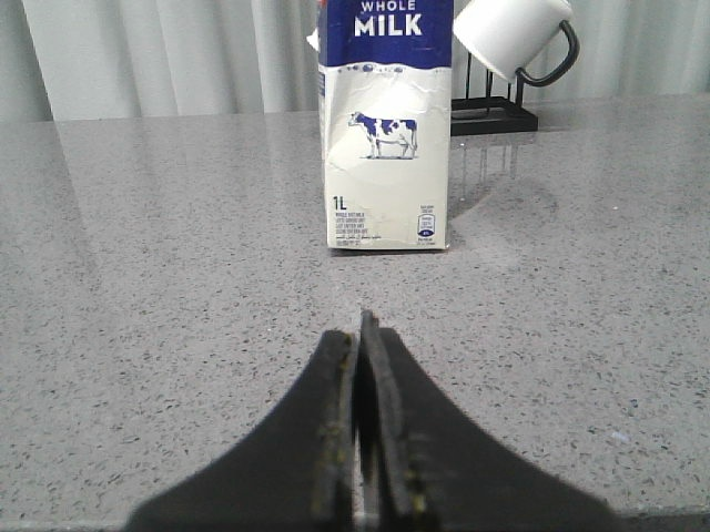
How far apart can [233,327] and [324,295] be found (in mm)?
53

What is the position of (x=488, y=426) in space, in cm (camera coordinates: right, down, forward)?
(5.0, 7.0, 20.6)

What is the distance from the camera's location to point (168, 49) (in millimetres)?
723

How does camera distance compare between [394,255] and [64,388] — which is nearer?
[64,388]

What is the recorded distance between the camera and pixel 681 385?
0.222 metres

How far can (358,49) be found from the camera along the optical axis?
0.955 feet

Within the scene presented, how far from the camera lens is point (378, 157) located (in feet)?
1.021

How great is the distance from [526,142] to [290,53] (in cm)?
35.1

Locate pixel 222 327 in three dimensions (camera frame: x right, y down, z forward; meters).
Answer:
(-0.068, 0.044, 0.276)

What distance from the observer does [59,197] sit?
1.542ft

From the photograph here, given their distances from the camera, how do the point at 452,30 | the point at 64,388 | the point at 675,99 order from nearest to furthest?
the point at 64,388
the point at 452,30
the point at 675,99

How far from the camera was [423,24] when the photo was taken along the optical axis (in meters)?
0.283

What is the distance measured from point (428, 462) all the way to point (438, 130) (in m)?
0.256

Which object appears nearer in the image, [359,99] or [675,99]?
[359,99]

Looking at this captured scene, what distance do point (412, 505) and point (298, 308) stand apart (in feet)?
0.755

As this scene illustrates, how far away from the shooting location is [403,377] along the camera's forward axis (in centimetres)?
9.3

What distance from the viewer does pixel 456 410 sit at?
0.082 meters

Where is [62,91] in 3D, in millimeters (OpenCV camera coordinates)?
(-391, -200, 732)

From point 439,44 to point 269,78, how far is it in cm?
49.6

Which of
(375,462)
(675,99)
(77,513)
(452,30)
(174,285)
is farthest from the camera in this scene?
(675,99)

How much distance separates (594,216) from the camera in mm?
378

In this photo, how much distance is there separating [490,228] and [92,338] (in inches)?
9.77

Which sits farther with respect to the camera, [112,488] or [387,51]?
[387,51]
